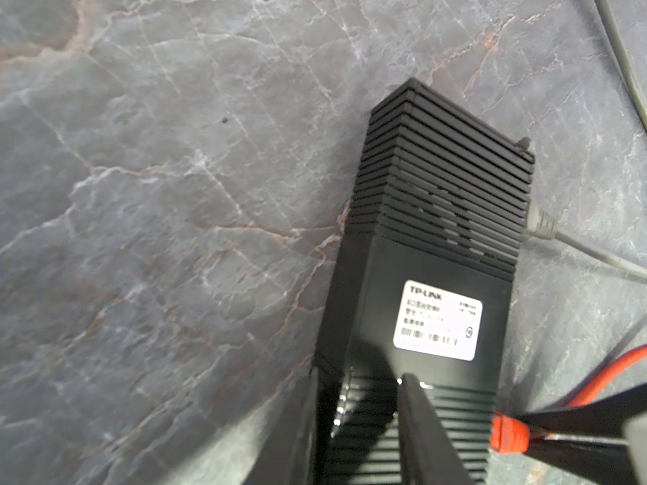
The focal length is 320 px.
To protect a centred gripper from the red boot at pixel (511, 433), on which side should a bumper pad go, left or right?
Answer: right
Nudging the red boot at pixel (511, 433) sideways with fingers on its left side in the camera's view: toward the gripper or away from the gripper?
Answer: away from the gripper
